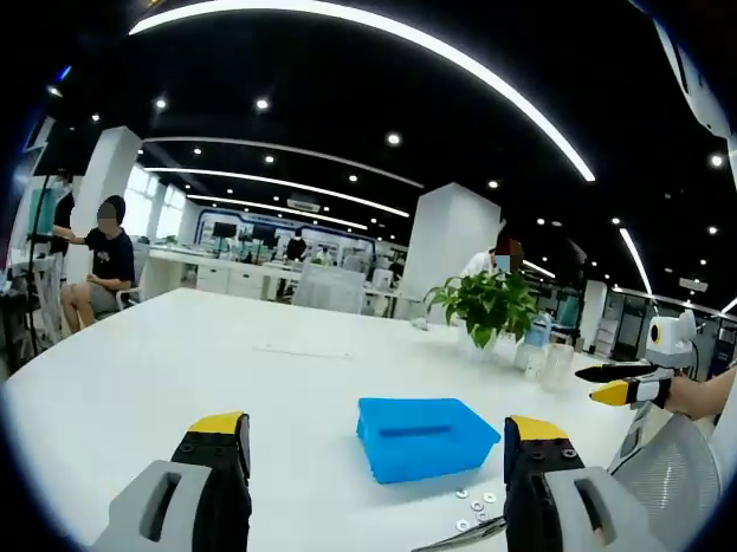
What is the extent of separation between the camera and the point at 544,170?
2.343 m

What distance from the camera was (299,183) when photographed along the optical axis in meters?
4.717

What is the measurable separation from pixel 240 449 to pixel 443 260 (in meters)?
3.165

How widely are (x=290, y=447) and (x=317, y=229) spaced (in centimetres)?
518.1

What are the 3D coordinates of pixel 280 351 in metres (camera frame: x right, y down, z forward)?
(-0.207, 0.174, 0.542)

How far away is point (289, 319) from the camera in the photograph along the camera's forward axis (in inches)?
33.53

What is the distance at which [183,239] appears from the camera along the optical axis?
15.964 feet

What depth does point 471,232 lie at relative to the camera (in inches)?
124.59

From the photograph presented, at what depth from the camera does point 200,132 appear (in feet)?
8.645

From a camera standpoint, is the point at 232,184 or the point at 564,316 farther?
the point at 232,184

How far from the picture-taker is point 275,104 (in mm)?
2340

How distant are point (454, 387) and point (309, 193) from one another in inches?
198.64

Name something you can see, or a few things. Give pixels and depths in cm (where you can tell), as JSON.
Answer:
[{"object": "blue container", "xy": [420, 436], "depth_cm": 30.2}, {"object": "white table", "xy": [165, 368]}, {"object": "washers", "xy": [476, 505]}, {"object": "tweezers", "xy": [458, 537]}]

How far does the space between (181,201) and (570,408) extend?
6.855 metres

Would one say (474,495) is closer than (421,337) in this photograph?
Yes

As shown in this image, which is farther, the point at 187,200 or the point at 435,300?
the point at 187,200

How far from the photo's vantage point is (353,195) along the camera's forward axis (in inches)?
192.77

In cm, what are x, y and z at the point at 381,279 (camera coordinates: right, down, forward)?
(18.9, 5.2, 362.5)
